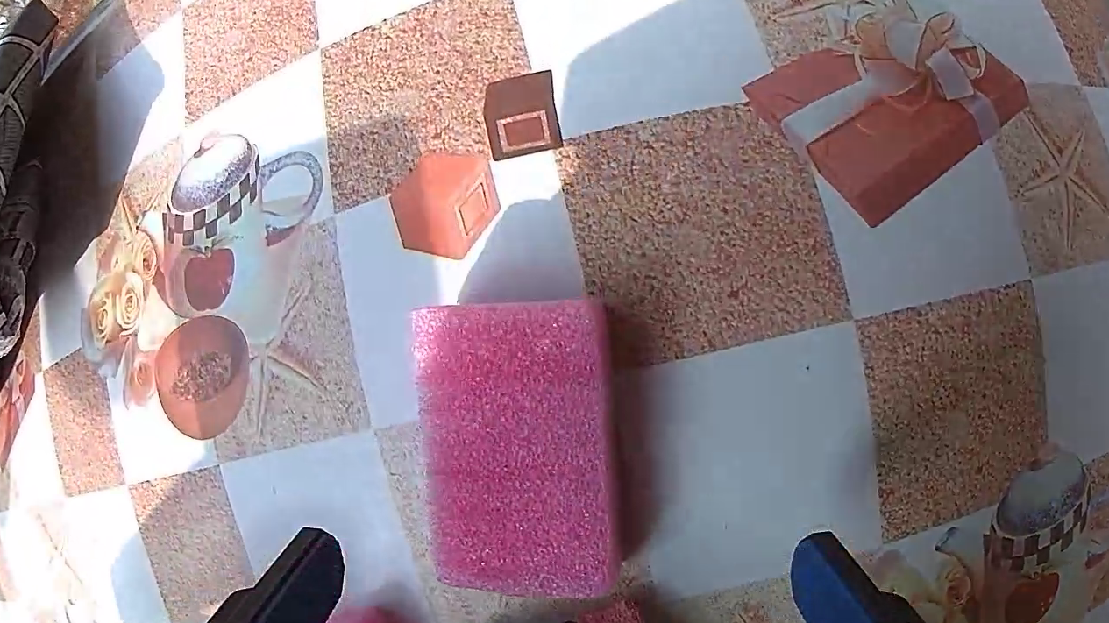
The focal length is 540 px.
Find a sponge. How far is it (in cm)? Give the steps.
Position in the image: (512, 382)
Opposite edges: (425, 457), (611, 445)
Apparent size = sqrt((611 - 425)^2 + (457 - 445)^2) = 186 px
True size ≈ 4.6 cm
Depth = focal length * true size / apparent size = 540 * 4.6 / 186 = 13.4 cm
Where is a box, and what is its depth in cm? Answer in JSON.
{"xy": [444, 204], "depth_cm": 14.7}
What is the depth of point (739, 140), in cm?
13.3
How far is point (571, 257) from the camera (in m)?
0.14
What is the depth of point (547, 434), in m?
0.12
